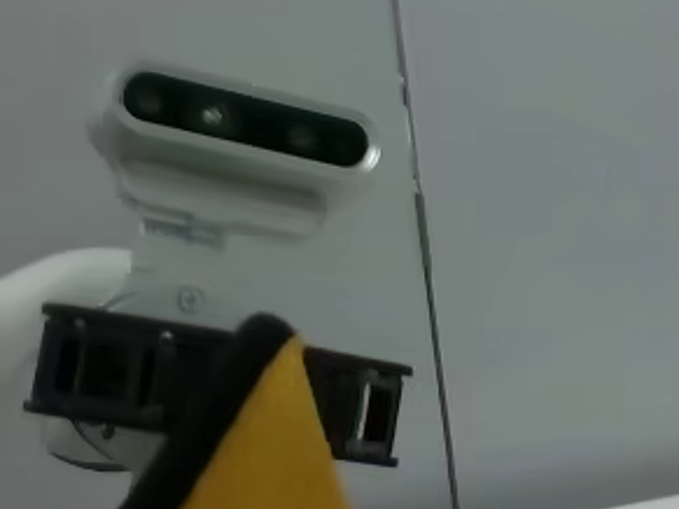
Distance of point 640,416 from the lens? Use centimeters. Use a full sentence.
The range from the camera to point 640,416 is 89.9 cm.

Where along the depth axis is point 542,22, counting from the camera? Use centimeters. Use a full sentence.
From where the picture was taken, point 542,22 is about 80.2 cm away.

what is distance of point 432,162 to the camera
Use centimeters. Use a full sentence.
From the lens, point 432,162 is about 81.8 cm away.

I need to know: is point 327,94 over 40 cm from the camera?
yes

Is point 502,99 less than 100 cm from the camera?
yes

